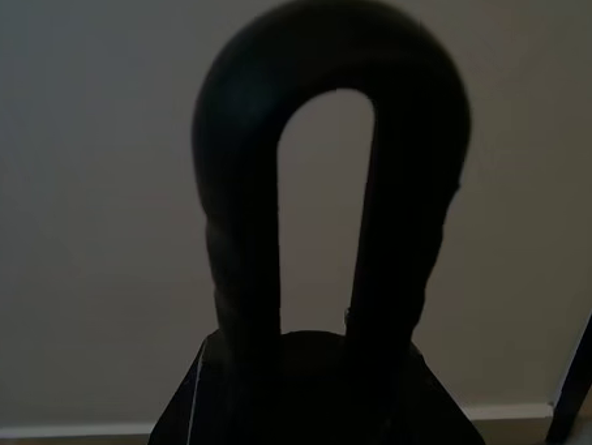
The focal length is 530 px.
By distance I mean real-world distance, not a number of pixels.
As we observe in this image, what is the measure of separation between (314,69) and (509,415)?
0.799 meters

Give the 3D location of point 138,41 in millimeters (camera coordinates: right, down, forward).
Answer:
(-130, -149, 430)

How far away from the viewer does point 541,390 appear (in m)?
0.720

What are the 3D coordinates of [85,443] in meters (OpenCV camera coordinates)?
(-0.333, 0.349, 0.797)

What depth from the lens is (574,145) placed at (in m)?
0.489

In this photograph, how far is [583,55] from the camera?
43.8 cm

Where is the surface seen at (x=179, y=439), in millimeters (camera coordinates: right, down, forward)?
(-15, 28, 65)

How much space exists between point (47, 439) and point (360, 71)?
91.5cm

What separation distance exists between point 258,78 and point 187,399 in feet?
0.148

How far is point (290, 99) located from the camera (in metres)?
0.050

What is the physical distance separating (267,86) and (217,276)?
0.023m

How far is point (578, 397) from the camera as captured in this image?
721mm

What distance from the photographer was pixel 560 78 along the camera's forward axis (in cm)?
45.0

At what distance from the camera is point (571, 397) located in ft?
2.365

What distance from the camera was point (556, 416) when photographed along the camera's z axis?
0.743 m

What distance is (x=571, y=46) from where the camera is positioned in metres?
0.434
